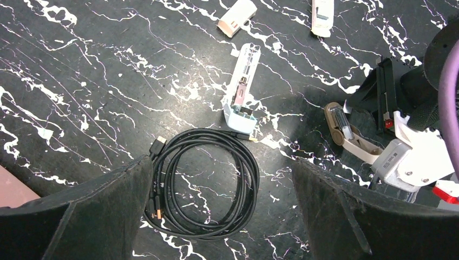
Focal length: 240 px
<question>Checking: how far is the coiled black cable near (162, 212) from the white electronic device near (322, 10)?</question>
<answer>38.4 centimeters</answer>
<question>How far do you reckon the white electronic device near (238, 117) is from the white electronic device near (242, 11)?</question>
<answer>18.9 centimeters</answer>
